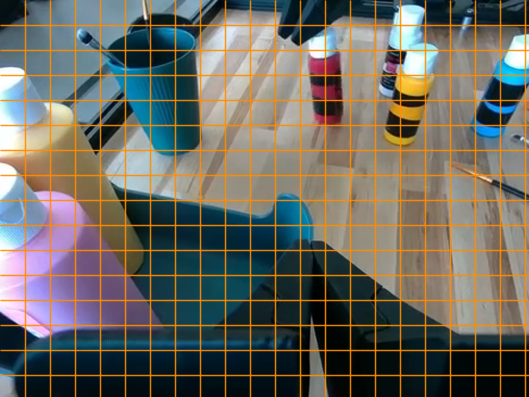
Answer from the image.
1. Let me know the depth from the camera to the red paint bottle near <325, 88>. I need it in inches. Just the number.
14.6
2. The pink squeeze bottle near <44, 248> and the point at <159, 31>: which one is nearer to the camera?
pink squeeze bottle near <44, 248>
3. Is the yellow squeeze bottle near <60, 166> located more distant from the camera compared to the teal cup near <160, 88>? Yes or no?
No.
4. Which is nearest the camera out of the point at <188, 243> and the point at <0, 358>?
point at <0, 358>
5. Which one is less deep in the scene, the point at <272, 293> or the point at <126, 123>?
point at <272, 293>
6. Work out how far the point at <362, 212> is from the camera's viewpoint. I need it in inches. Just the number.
12.5
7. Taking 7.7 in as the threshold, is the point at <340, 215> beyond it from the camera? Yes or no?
Yes.
